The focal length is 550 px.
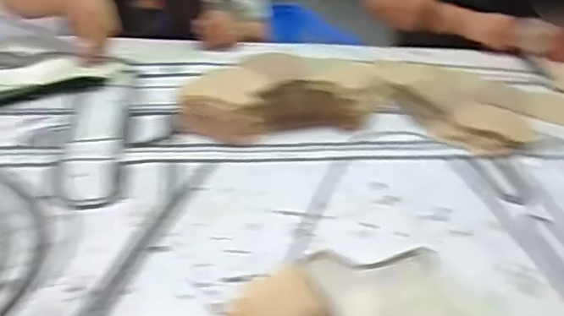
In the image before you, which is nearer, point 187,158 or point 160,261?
point 160,261

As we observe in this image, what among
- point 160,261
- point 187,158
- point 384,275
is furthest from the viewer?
point 187,158

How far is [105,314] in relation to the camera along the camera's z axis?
0.541 meters

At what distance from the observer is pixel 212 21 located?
48.31 inches

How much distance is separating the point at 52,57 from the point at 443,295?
917 millimetres

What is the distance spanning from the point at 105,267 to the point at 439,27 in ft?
3.859

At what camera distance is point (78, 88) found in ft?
3.273

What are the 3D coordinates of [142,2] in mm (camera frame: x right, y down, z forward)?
(-335, -376, 1333)

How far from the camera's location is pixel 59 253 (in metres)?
0.619

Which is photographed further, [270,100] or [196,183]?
[270,100]

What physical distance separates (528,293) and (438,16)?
101.4cm

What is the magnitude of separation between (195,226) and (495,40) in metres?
1.091

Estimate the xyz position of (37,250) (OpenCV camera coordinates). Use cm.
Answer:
(-27.4, 10.4, 62.2)

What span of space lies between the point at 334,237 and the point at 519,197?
29.7cm

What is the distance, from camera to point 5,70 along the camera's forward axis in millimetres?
1018

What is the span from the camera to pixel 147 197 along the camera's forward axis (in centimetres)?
71.4

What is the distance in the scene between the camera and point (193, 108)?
2.909ft

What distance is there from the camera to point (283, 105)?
2.933 ft

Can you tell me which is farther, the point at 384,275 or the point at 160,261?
the point at 160,261

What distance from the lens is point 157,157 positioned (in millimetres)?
799

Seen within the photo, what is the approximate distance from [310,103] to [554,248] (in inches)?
16.29

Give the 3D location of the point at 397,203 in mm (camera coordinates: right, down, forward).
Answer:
(154, 60, 737)

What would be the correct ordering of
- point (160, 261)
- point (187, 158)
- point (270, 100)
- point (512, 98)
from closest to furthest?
point (160, 261) < point (187, 158) < point (270, 100) < point (512, 98)
